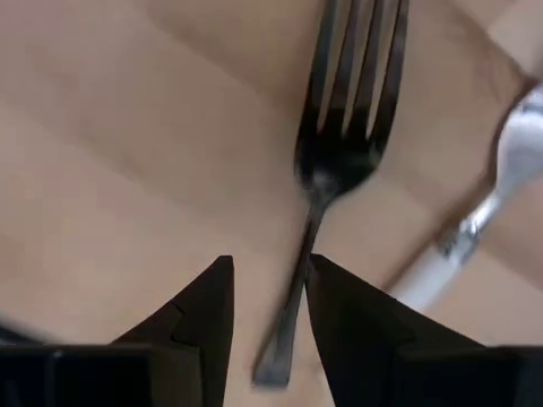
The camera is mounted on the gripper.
Measured at the fingertips, my distance to the black fork located at (339, 124) is 5 cm.
Seen from the hand camera, aiming at the white-handled fork located at (492, 204) calls for a shift up.
I need to move sideways to line up with the white-handled fork located at (492, 204), and the move is 7 cm to the right.
The estimated depth of the white-handled fork located at (492, 204) from the camera is 12 cm.
